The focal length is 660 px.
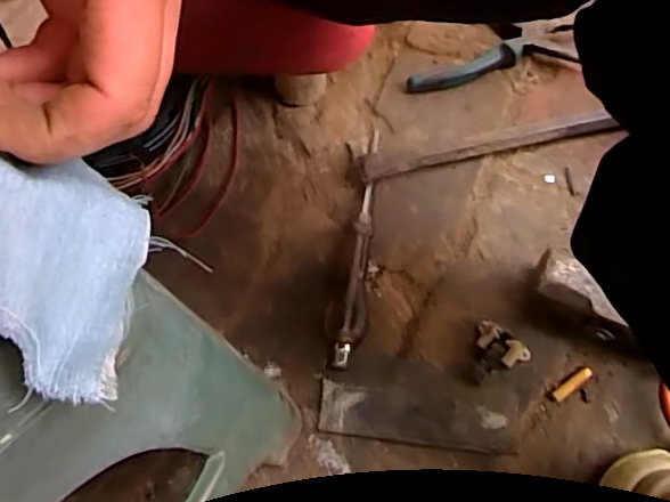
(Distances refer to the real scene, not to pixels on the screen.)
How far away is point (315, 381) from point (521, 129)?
270 millimetres

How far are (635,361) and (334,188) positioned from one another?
0.875 feet

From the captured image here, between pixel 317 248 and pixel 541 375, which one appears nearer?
pixel 541 375

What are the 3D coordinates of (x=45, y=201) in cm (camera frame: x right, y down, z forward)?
(-8.3, -1.4, 18.7)

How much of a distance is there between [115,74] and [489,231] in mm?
395

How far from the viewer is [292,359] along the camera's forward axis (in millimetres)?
487

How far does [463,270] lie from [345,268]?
0.303ft

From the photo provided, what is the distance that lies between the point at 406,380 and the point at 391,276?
0.087 m

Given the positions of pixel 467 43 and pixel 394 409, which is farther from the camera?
pixel 467 43

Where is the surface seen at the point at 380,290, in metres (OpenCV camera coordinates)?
(0.035, 0.031, 0.515)

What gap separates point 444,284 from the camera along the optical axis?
51.3cm

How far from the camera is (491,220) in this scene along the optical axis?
528 mm

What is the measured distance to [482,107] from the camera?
1.887 ft

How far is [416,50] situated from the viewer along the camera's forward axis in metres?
0.605

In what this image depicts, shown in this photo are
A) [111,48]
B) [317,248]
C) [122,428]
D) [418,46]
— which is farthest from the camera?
[418,46]

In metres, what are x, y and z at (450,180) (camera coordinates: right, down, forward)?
(0.097, -0.059, 0.551)

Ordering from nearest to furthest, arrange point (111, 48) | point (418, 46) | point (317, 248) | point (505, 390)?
point (111, 48)
point (505, 390)
point (317, 248)
point (418, 46)

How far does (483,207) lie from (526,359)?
130mm

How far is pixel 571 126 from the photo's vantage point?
541mm

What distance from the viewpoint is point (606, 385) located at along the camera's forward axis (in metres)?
0.470

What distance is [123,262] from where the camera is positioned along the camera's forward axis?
0.204 m

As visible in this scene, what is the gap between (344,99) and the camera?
589 mm

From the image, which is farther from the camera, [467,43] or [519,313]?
[467,43]
